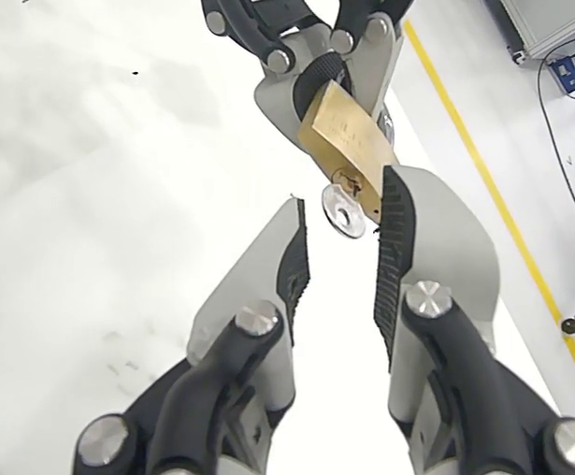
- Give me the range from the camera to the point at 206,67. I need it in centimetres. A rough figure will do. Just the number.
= 36
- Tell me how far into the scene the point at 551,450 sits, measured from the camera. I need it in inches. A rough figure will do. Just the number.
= 3
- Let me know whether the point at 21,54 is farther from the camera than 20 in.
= No.
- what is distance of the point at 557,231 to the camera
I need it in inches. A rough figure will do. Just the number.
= 92
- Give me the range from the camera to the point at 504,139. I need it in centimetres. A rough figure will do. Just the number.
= 232
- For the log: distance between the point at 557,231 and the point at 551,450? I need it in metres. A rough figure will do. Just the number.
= 2.70
